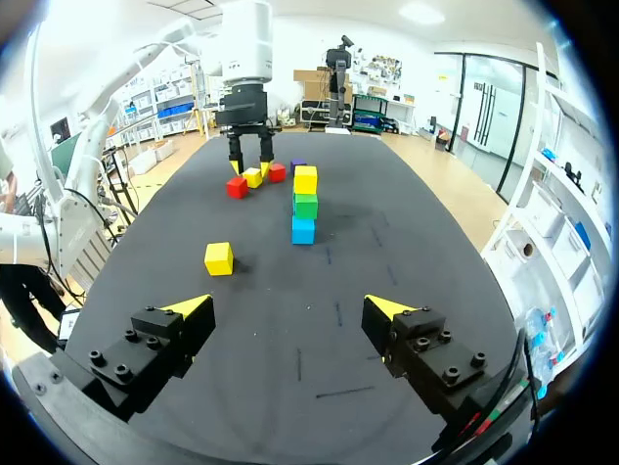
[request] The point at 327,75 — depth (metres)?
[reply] 2.895 metres
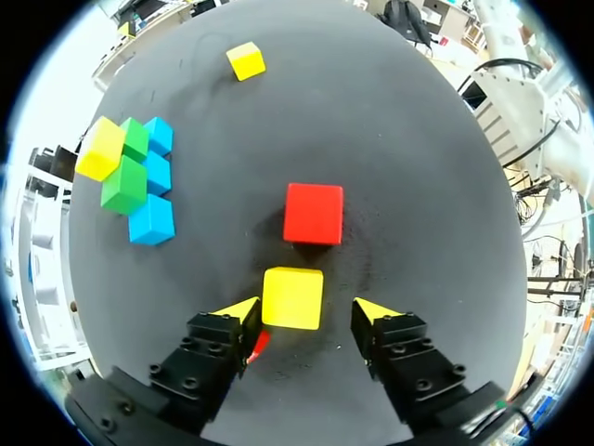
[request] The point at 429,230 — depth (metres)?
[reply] 0.125 metres
